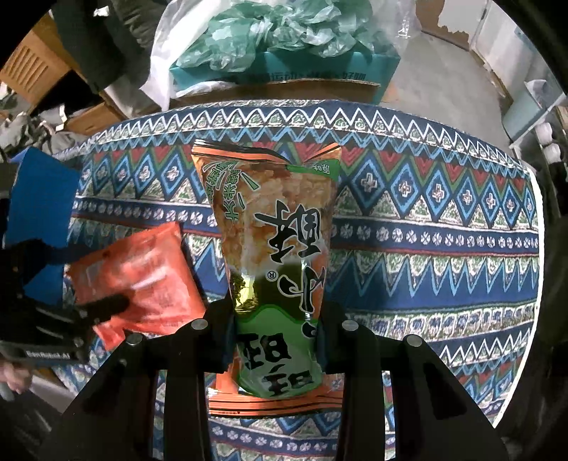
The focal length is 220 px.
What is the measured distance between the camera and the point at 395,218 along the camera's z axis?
6.39 inches

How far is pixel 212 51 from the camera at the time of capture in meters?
0.179

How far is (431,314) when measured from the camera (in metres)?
0.143

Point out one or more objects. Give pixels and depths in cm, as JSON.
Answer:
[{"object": "teal box", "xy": [284, 70], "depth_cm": 25.0}]

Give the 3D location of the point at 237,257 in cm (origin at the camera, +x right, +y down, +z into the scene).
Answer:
(-1.5, 1.1, 8.5)

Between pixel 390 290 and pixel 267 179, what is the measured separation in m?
0.139

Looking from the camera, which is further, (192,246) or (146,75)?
(146,75)

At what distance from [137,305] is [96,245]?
0.323 feet

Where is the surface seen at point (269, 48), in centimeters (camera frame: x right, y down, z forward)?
(-0.7, -22.9, 20.7)

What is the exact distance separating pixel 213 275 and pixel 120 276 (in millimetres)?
87

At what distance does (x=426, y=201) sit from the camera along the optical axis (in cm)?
15.7

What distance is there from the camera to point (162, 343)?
0.229ft

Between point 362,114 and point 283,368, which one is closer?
point 283,368

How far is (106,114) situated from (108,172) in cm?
63.7

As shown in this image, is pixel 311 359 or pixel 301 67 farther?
pixel 301 67

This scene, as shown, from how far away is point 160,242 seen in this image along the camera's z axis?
171 mm

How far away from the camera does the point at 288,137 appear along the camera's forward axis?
0.171m

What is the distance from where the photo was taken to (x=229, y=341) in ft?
0.244
